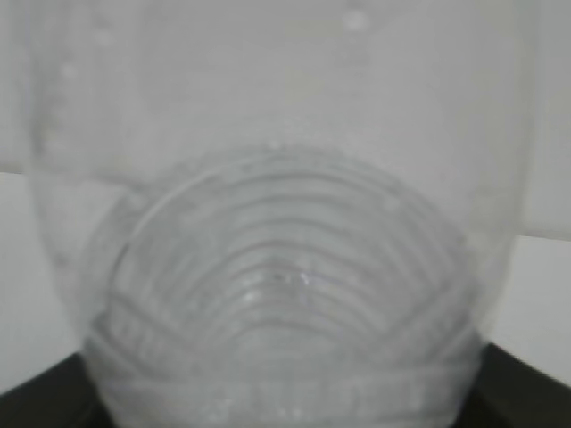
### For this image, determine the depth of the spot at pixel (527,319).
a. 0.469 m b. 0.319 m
b

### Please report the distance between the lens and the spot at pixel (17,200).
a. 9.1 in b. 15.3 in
b

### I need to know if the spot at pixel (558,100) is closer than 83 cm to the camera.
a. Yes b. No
a

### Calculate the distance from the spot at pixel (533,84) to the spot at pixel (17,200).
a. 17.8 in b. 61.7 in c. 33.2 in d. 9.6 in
a

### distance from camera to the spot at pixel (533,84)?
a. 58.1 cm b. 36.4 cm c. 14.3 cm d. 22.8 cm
b

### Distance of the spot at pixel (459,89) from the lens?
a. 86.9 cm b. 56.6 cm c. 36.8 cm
c

